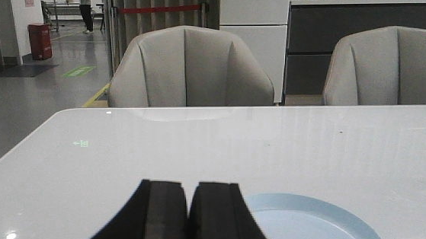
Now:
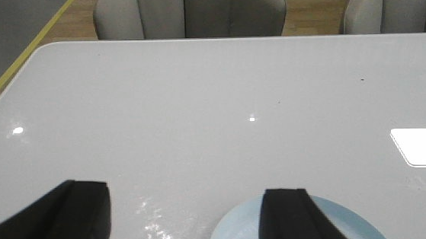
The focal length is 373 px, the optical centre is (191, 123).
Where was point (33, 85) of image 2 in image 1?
[51, 135]
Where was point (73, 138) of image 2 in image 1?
[85, 167]
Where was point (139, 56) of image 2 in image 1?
[146, 117]
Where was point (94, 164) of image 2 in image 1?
[103, 183]
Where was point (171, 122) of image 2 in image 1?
[173, 158]
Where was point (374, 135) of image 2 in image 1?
[352, 166]
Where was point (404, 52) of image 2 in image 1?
[377, 116]
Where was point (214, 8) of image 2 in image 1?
[212, 92]
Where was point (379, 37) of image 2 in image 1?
[355, 107]
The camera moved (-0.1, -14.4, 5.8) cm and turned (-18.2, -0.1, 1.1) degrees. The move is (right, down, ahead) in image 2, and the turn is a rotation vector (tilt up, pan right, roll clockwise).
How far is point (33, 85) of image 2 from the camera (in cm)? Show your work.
Same point in image 1: (51, 135)
Lens distortion: small
Corrected for the turn = (51, 135) rotated by (18.2, 0.1, -1.1) degrees = (45, 16)
Disparity in y = 16 - 85 = -69 px
Pixels from centre = 16 - 123 = -107 px
Depth = (focal length * move down - pixels from centre * move ahead) / disparity = (373 * (-14.4) - (-107) * 5.8) / (-69) = (-5371.2 - (-620.6)) / (-69) = -4750.6 / (-69) = 68.8 cm
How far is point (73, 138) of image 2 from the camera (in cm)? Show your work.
Same point in image 1: (85, 167)
Lens distortion: small
Corrected for the turn = (85, 167) rotated by (18.2, 0.1, -1.1) degrees = (84, 49)
Disparity in y = 49 - 138 = -89 px
Pixels from centre = 49 - 123 = -74 px
Depth = (focal length * move down - pixels from centre * move ahead) / disparity = (373 * (-14.4) - (-74) * 5.8) / (-89) = (-5371.2 - (-429.2)) / (-89) = -4942 / (-89) = 55.5 cm
